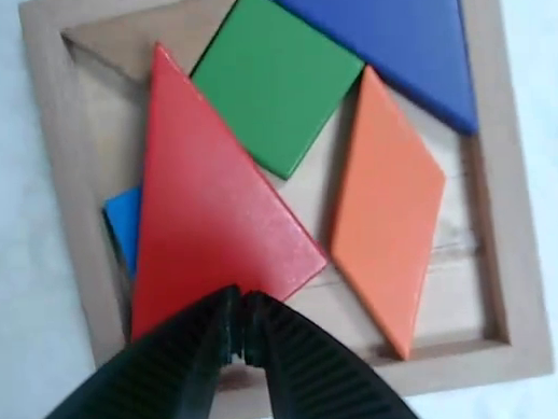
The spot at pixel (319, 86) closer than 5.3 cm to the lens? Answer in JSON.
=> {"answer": false}
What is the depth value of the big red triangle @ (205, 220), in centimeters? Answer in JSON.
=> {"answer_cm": 12.9}
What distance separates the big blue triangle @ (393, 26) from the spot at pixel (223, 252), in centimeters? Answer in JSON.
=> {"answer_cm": 7.4}
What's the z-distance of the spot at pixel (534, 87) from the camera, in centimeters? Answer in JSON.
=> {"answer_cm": 13.7}
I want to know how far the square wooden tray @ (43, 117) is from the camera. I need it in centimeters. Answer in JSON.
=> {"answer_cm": 13.5}
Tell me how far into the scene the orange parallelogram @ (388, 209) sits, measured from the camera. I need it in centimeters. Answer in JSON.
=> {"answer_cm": 13.1}
